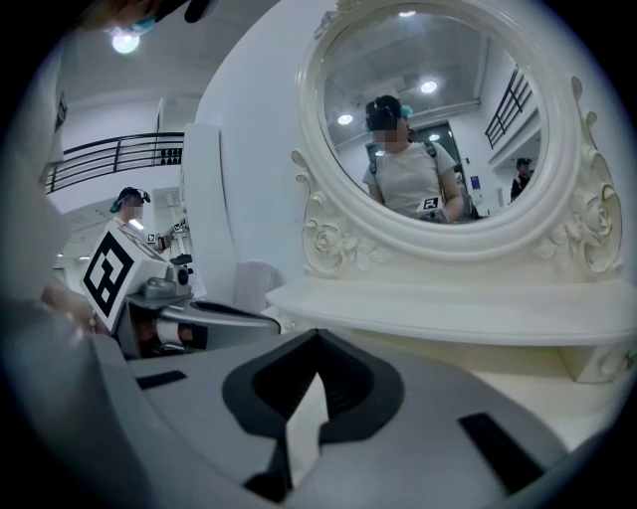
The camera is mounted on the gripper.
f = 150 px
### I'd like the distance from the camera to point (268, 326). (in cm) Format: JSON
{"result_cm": 12.0}

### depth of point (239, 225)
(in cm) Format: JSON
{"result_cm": 75.7}

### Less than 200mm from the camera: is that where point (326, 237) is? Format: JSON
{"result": false}

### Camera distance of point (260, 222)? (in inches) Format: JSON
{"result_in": 23.6}

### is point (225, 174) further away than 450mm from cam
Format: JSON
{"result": true}

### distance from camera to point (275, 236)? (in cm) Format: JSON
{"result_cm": 54.7}

